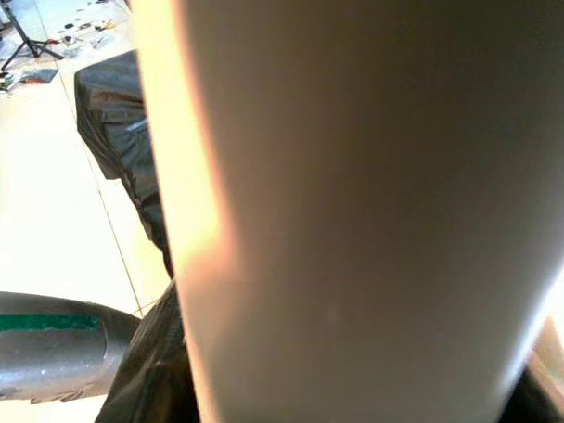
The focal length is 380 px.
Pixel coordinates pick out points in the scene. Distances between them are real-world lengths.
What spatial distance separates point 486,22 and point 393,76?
0.037 feet

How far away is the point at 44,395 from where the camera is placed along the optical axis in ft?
0.965

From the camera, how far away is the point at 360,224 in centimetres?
5.0

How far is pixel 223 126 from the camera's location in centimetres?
4.8

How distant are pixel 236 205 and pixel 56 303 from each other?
13.01 inches

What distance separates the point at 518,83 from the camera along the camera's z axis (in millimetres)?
44

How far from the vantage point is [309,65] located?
0.044 meters

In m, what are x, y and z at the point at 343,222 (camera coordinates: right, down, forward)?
(0.008, 0.001, 0.050)

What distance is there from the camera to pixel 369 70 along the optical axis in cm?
4.3

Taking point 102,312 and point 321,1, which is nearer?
point 321,1

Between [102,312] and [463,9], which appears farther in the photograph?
[102,312]

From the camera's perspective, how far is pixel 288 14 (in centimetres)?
4.2

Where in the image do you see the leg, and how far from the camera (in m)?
[352,209], 0.049 m

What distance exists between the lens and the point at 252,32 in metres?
0.043

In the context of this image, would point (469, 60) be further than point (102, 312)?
No

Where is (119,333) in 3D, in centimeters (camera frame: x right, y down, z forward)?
(-15.4, 11.5, 35.1)

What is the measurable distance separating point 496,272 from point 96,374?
0.358 m

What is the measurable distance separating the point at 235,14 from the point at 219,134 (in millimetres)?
15
